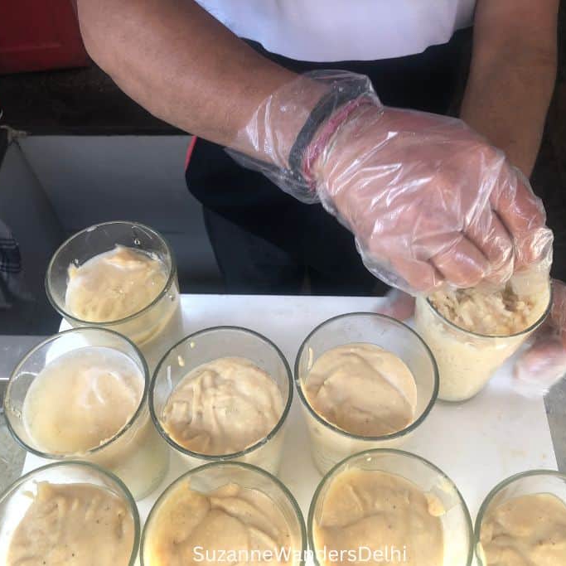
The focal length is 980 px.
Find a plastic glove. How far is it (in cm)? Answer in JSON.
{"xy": [407, 188], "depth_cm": 52.6}
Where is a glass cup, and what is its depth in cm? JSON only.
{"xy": [123, 446], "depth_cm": 51.5}
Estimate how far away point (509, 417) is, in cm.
57.3
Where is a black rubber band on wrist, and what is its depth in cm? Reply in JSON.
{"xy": [319, 119], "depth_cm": 54.9}
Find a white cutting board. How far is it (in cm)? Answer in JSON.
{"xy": [437, 440], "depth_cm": 56.4}
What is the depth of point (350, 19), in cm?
64.5
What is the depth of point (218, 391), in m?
0.549
